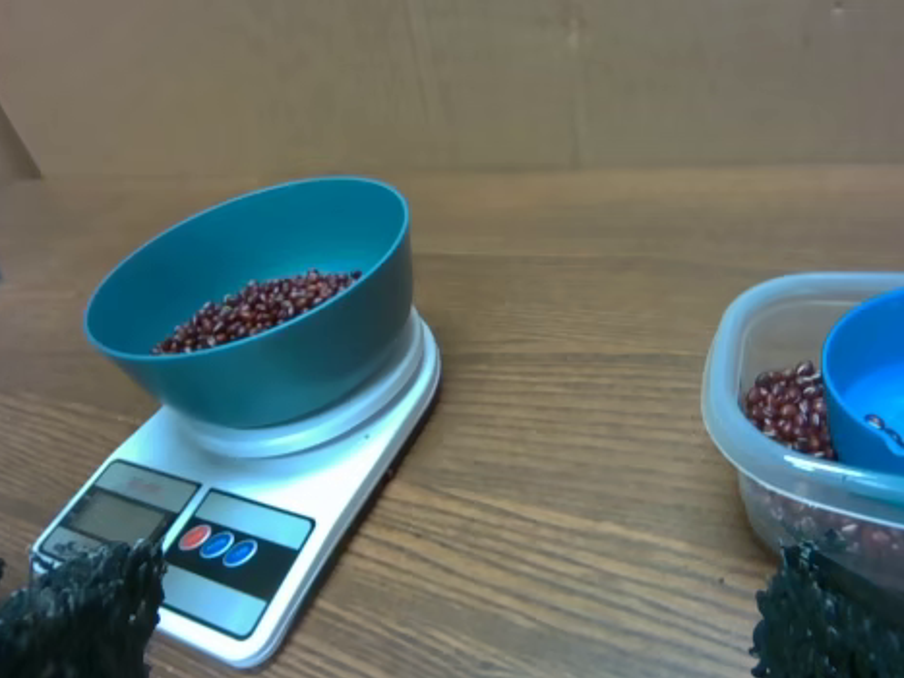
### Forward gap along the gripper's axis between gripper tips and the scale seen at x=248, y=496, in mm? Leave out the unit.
168

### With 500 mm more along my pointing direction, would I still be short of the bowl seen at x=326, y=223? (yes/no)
No

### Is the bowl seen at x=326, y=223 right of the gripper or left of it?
left

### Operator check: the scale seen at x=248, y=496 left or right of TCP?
left

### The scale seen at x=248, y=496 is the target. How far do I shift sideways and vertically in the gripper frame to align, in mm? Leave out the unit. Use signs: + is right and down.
(-106, 117)

